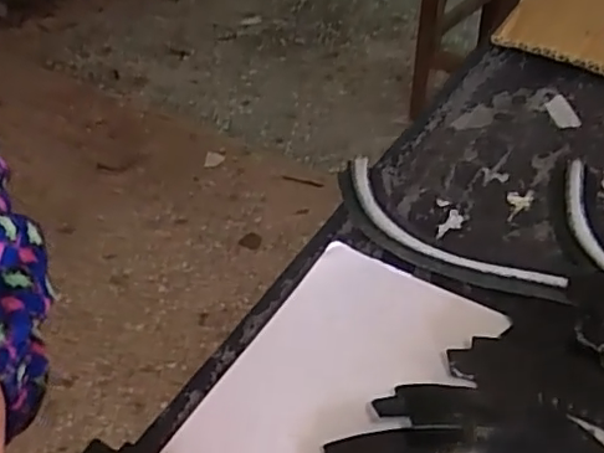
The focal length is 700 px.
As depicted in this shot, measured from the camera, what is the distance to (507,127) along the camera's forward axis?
321 mm

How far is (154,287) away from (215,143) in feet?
1.447

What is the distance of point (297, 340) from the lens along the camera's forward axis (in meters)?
0.239

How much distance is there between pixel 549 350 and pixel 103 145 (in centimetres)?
152.5

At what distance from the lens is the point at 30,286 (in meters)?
0.250

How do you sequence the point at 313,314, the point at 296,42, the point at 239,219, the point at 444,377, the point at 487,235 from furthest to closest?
the point at 296,42 > the point at 239,219 > the point at 487,235 > the point at 313,314 > the point at 444,377

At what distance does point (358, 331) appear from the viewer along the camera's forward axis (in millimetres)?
237

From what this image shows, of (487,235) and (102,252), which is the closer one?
(487,235)

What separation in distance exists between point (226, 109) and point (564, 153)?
4.832ft

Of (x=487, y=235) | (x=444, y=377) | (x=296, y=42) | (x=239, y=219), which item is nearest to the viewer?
(x=444, y=377)

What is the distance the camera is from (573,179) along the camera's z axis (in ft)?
0.952

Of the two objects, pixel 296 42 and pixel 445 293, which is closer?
pixel 445 293

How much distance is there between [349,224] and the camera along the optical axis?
278 mm

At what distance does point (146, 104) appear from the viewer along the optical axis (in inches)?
68.90

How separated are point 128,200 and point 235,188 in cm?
22.5

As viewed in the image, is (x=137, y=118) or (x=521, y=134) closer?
(x=521, y=134)

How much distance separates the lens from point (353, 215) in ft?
0.933

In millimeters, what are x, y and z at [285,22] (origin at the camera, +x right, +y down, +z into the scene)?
(-49, -595, 2050)

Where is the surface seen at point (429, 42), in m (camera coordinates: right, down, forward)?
(0.281, -0.406, 1.535)

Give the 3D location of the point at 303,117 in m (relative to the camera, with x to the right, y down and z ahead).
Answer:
(0.004, -0.259, 1.664)

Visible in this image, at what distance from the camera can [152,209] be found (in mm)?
1458
